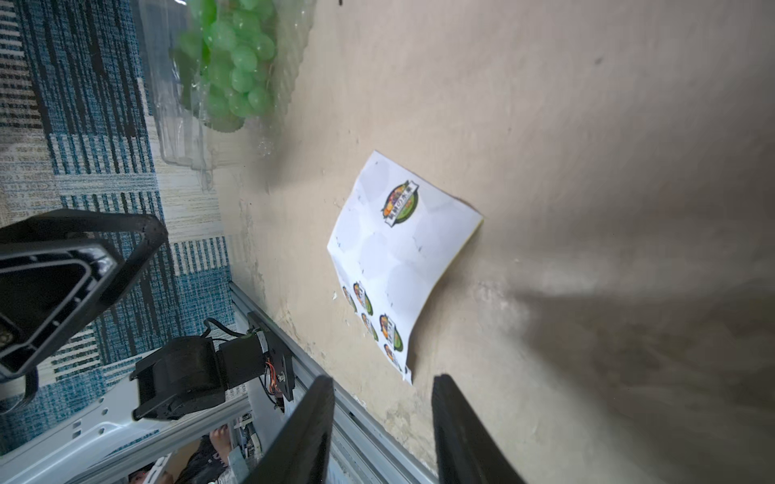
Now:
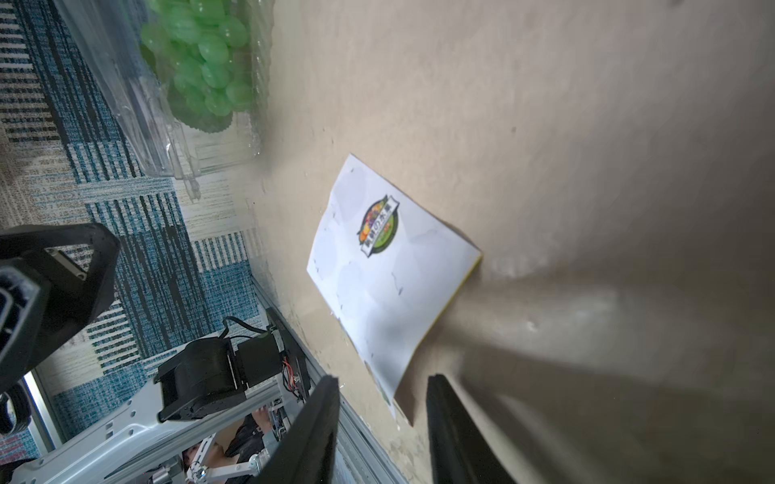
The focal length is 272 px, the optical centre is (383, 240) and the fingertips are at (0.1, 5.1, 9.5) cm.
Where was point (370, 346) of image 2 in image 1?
[391, 297]
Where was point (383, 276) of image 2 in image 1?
[405, 239]
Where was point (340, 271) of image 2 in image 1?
[364, 241]
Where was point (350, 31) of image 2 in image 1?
[386, 57]
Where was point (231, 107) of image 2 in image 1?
[250, 110]
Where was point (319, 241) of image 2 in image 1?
[342, 221]
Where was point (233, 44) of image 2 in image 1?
[262, 57]
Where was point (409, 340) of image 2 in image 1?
[427, 284]
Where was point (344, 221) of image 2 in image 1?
[369, 202]
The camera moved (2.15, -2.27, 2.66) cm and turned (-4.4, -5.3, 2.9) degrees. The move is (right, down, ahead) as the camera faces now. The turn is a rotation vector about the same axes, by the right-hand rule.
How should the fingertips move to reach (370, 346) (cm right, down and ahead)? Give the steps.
In image 1: (391, 297)
Lens distortion: small
With the camera's turn undone = (391, 297) rotated by (4.4, 5.3, -2.9) degrees = (418, 275)
Disparity in y = 275 - 346 = -71 px
Pixels from centre = 275 - 240 = 35 px
Depth = (focal length · move down - pixels from centre · move ahead) / disparity = (272 · (-2.27) - 35 · 2.66) / (-71) = (-617.44 - 93.1) / (-71) = -710.54 / (-71) = 10.0 cm
Right of the camera ≈ -0.5 cm
Down from the camera ≈ 3.7 cm
From the fingertips = (right, down, depth) - fingertips = (-0.5, 3.7, 10.0) - (0.1, 5.1, 9.5) = (-0.6, -1.4, 0.5) cm
Would closing now pinch that exact spot? maybe
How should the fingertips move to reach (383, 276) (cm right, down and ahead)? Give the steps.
In image 1: (405, 239)
Lens distortion: small
With the camera's turn undone = (405, 239) rotated by (4.4, 5.3, -2.9) degrees = (430, 216)
Disparity in y = 216 - 276 = -60 px
Pixels from centre = 216 - 240 = -24 px
Depth = (focal length · move down - pixels from centre · move ahead) / disparity = (272 · (-2.27) - (-24) · 2.66) / (-60) = (-617.44 - (-63.84)) / (-60) = -553.6 / (-60) = 9.2 cm
Right of the camera = (x - centre x) · depth / focal length = (383 - 383) · 9.2 / 272 = 0.0 cm
Down from the camera = (y - centre y) · depth / focal length = (276 - 240) · 9.2 / 272 = 1.2 cm
From the fingertips = (right, down, depth) - fingertips = (0.0, 1.2, 9.2) - (0.1, 5.1, 9.5) = (-0.1, -3.9, -0.3) cm
Would closing now pinch that exact spot? no
